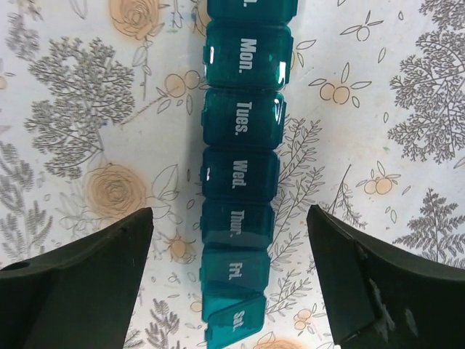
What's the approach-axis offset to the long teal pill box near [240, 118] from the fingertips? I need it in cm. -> Close to 3.0 cm.
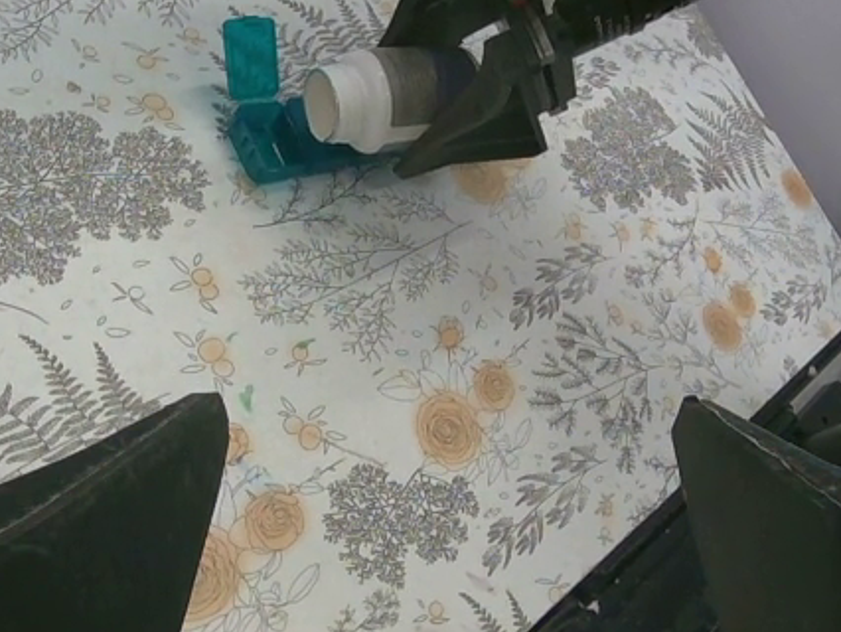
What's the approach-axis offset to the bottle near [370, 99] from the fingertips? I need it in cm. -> Close to 23.3 cm.
